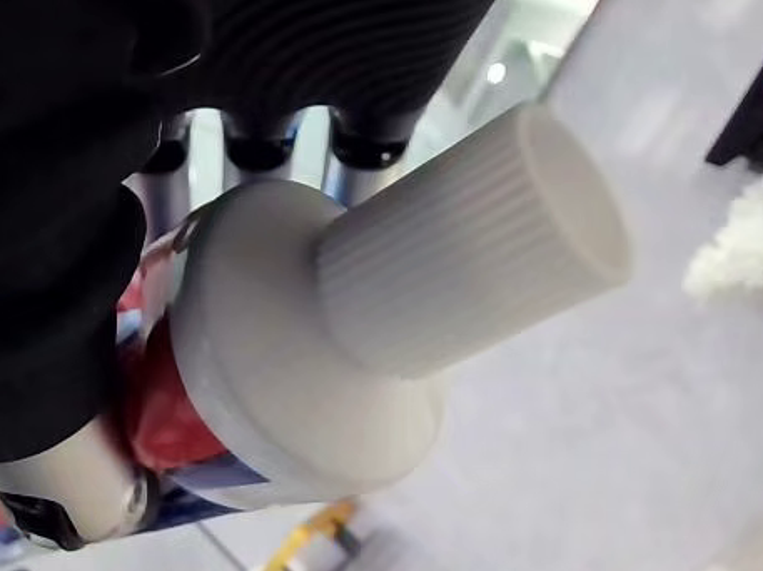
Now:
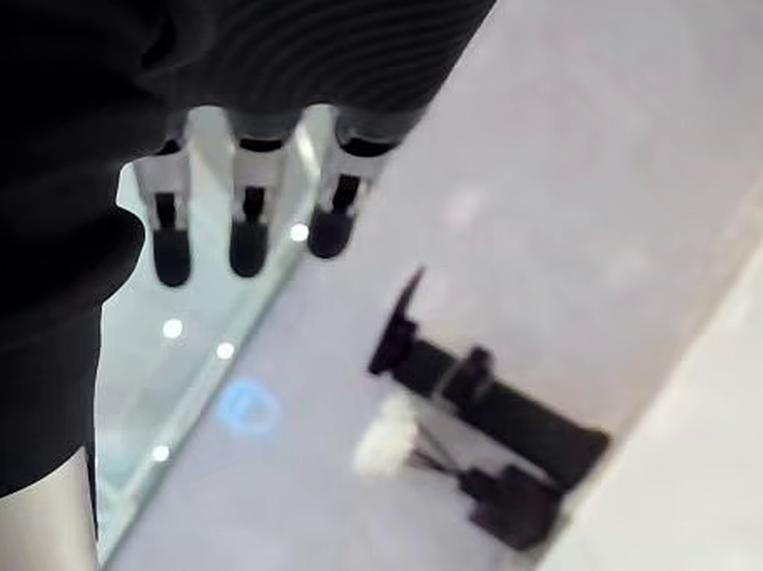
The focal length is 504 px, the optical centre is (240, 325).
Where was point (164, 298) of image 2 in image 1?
hidden
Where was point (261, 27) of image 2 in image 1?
on the gripper
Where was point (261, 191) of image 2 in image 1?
moved
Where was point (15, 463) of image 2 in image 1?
on the gripper
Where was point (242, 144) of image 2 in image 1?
on the gripper
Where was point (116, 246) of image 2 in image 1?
on the gripper
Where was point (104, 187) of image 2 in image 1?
on the gripper
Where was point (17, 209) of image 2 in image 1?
on the gripper
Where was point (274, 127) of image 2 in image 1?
on the gripper
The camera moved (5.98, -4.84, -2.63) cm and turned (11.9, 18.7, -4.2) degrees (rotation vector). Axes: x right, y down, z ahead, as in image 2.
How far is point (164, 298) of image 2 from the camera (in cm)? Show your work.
Same point in image 1: hidden, so can't triangulate
Depth by eye ≈ 58.7 cm
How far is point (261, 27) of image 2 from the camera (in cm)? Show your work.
Same point in image 1: it moves with the camera, so can't triangulate
Depth by eye ≈ 7.4 cm
